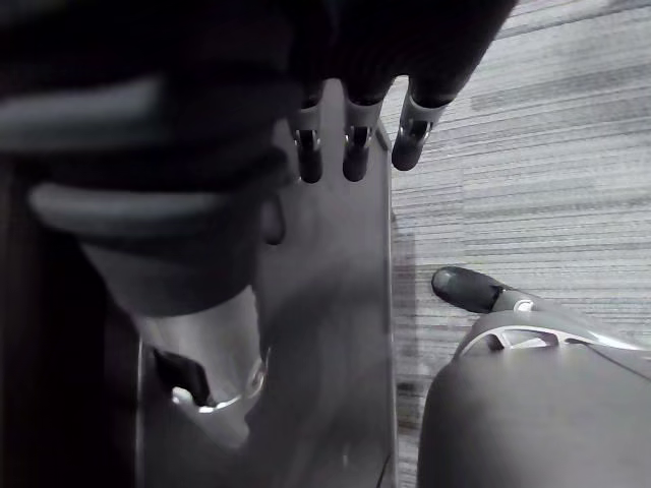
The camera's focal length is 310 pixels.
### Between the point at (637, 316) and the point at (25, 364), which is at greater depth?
point at (637, 316)

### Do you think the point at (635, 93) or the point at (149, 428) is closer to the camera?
point at (149, 428)

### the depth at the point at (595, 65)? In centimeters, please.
52.6

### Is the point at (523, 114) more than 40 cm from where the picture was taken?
yep

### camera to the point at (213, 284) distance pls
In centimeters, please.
6.4

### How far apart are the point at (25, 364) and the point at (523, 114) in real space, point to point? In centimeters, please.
73.3

